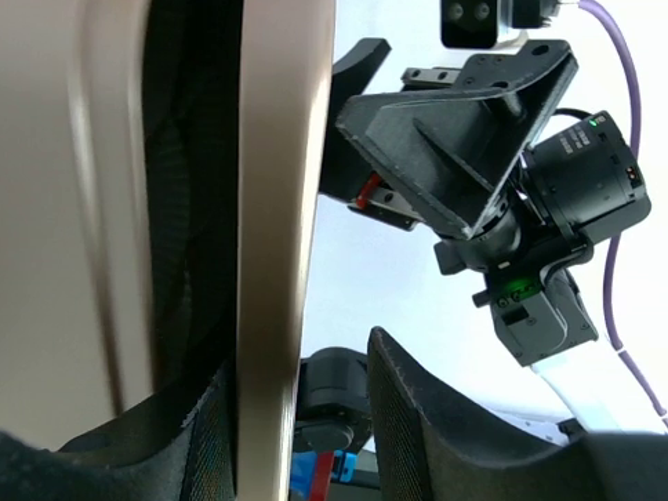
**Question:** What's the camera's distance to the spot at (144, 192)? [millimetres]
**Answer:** 91 millimetres.

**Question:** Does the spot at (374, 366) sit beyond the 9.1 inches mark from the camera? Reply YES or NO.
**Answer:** NO.

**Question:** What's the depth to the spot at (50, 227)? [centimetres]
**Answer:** 9.3 centimetres.

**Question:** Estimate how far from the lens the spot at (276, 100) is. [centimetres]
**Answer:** 8.6 centimetres.

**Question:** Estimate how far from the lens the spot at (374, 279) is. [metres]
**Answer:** 0.785 metres.

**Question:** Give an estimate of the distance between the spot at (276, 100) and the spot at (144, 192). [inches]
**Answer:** 1.1 inches.

